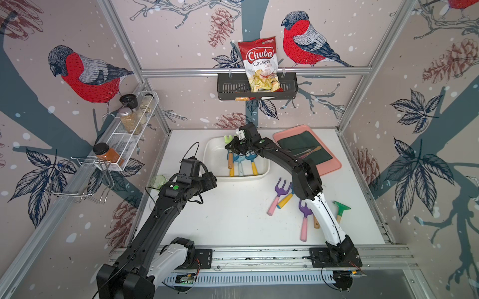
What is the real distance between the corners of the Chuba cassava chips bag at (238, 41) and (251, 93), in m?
0.236
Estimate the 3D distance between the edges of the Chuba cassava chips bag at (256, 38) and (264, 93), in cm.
24.9
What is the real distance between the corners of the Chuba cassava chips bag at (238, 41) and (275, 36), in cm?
17.6
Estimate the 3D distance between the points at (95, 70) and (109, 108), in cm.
14.9
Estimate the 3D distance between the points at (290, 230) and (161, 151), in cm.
90.3
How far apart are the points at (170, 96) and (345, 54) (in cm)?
99.2
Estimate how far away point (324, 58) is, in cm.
93.9
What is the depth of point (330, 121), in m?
1.254
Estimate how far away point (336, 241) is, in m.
0.644
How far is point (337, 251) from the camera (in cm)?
64.6
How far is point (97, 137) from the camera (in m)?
0.714
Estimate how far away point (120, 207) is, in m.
0.820
